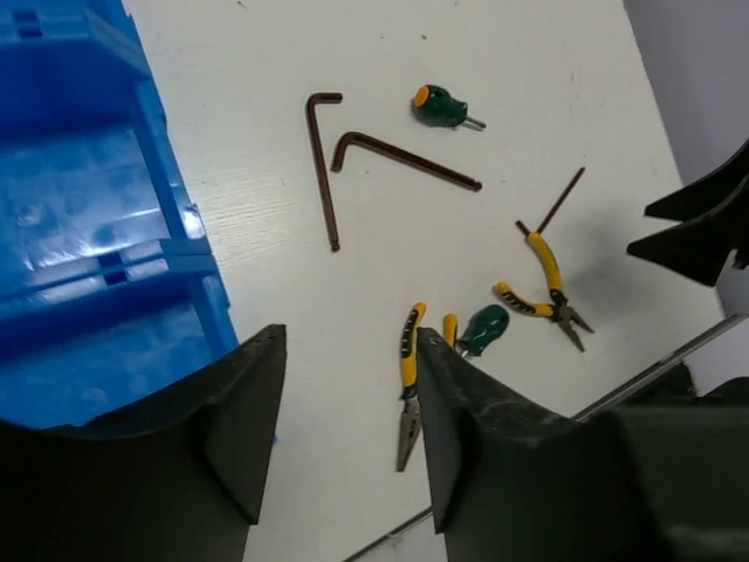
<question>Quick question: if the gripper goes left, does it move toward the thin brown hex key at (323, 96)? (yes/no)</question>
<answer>yes</answer>
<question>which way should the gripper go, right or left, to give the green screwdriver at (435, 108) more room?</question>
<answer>left</answer>
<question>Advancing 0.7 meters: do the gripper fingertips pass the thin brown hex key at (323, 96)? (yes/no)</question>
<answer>yes</answer>
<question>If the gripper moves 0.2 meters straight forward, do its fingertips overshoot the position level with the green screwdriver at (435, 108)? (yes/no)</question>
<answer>no</answer>
